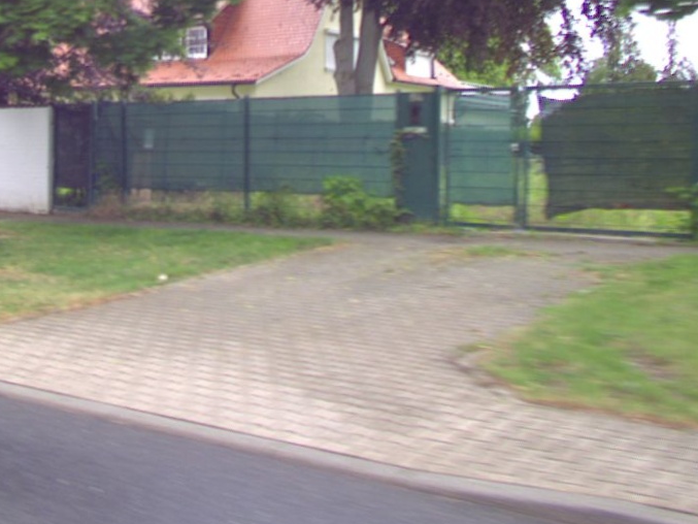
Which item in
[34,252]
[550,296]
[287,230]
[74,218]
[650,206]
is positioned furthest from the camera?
[74,218]

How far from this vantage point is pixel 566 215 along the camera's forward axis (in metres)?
15.8

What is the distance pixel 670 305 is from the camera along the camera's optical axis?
330 inches

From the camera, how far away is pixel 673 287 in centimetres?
911

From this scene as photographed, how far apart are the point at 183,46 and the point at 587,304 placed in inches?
193

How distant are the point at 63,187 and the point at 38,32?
8122mm

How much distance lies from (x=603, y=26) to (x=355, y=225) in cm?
1892

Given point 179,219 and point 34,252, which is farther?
point 179,219

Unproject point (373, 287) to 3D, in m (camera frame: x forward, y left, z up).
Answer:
(9.50, -0.19, -0.21)

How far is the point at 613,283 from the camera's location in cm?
942

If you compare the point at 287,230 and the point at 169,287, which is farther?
the point at 287,230

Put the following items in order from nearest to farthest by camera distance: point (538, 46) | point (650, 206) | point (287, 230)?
point (650, 206) → point (287, 230) → point (538, 46)

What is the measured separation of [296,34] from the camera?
34902 mm

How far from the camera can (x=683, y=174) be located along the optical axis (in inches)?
511

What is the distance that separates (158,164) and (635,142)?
23.8 feet

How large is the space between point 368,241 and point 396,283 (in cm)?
332

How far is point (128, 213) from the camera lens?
1677cm

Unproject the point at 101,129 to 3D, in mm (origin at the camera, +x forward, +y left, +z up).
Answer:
(17221, 4208, 2171)

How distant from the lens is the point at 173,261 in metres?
11.2

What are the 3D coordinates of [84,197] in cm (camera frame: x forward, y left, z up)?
(1819, 476, 108)

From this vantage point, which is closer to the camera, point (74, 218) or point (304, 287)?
point (304, 287)

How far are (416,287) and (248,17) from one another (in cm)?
2862

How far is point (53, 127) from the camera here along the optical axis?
17.7 m
